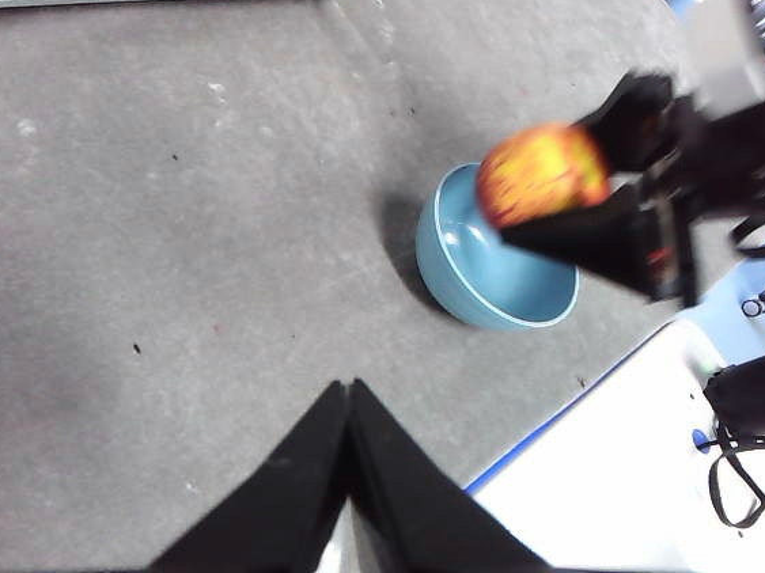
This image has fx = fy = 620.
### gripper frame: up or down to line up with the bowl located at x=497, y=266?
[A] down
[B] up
[A]

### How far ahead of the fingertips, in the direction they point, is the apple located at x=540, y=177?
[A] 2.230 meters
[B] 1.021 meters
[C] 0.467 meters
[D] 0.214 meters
[D]

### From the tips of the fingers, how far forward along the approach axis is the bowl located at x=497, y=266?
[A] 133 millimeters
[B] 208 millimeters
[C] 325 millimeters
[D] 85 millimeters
[C]

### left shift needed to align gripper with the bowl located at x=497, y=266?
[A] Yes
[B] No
[B]

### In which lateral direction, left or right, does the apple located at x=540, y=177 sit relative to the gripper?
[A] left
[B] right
[B]

